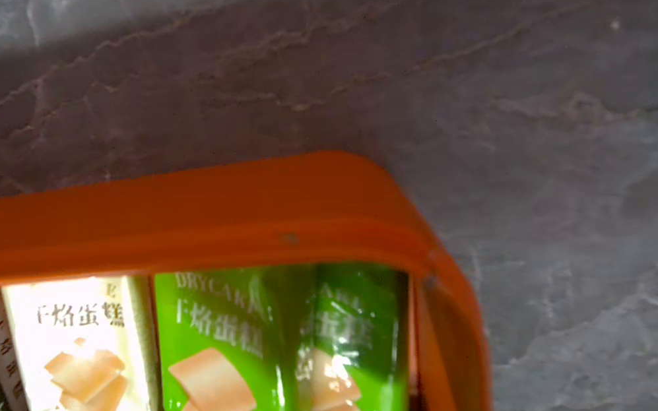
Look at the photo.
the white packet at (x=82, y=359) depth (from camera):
12.0 centimetres
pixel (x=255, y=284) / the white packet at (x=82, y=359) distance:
6.6 centimetres
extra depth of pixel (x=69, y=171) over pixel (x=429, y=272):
4.9 centimetres
